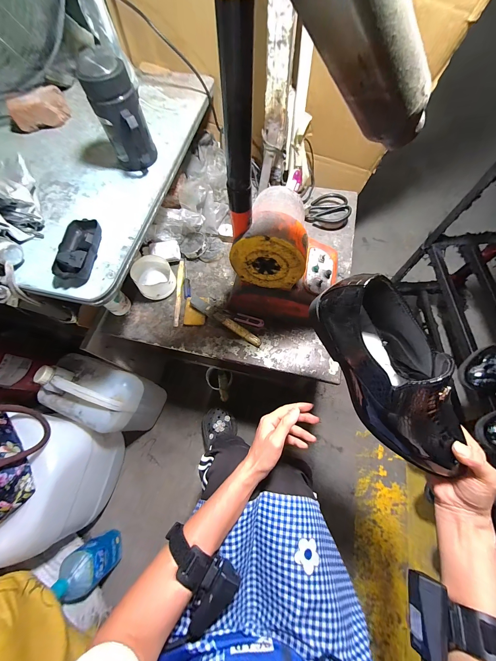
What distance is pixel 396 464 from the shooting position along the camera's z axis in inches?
30.30

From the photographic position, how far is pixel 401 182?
102.4 centimetres

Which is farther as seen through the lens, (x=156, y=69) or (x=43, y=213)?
(x=156, y=69)

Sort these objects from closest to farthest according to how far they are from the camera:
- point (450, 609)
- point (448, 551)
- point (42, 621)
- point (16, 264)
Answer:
point (450, 609), point (448, 551), point (16, 264), point (42, 621)

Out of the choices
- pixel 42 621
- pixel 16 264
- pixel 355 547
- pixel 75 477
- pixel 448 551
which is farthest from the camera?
pixel 355 547

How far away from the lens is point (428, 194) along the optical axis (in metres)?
1.120

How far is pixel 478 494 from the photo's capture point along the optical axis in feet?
0.939

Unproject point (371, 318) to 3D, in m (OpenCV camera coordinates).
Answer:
(0.166, -0.016, 0.323)

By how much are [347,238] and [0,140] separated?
0.850m

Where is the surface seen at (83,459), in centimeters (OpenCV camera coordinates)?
(-40.3, 31.8, 59.2)

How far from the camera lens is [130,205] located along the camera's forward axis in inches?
17.35

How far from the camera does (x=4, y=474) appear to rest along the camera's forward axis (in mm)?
449

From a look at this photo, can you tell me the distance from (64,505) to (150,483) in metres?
0.253

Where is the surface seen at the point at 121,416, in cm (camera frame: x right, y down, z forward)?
(-32.0, 21.9, 61.2)

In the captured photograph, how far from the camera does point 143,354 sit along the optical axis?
0.799 m

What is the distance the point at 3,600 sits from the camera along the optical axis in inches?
16.45

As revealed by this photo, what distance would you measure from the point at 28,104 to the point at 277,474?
86.9 cm

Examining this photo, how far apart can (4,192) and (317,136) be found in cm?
71.4

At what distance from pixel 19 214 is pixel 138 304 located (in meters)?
0.253

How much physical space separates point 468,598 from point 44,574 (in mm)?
859

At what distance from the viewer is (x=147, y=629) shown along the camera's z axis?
25.6 centimetres

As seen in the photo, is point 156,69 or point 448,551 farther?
point 156,69

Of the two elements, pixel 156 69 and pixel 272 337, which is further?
pixel 156 69
